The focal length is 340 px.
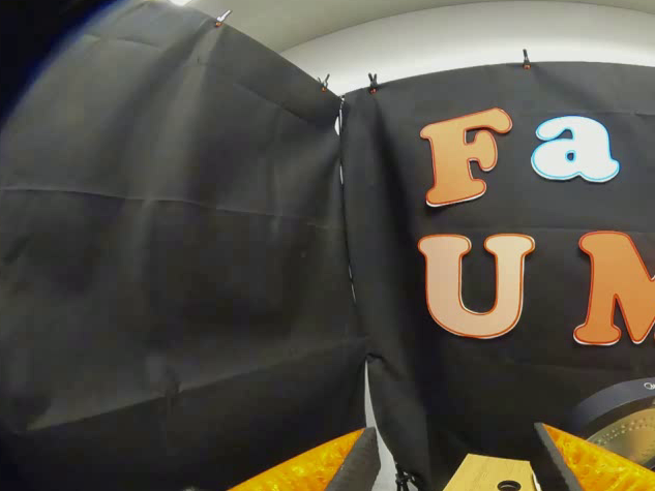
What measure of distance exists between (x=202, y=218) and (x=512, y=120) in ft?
2.683

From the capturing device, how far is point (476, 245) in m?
0.771

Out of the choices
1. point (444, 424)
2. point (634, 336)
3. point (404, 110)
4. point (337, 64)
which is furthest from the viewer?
point (337, 64)

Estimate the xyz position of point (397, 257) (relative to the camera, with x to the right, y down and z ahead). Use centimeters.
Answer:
(20.7, 4.1, 95.8)

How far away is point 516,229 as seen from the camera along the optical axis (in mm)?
703

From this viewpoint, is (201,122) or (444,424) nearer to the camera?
(201,122)

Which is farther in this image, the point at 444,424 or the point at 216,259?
the point at 444,424

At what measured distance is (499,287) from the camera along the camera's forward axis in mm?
712

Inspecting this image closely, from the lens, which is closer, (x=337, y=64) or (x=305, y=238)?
(x=305, y=238)

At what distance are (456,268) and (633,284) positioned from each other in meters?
0.453

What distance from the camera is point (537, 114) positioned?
0.708 meters

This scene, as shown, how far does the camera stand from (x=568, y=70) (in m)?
0.661

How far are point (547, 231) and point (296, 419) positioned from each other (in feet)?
2.634

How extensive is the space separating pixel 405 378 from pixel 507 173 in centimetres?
74.9

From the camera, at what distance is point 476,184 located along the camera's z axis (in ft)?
2.603

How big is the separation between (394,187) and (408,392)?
2.383 ft

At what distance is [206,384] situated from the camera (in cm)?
57.4

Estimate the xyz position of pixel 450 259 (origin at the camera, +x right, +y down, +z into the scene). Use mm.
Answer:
(319, 40, 816)

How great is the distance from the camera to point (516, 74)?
2.508ft

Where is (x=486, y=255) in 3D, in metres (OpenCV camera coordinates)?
(0.391, 0.023, 0.748)

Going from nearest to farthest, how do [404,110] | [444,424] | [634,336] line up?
1. [634,336]
2. [444,424]
3. [404,110]

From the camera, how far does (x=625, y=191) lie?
53.4 cm

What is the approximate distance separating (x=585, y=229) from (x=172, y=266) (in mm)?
891
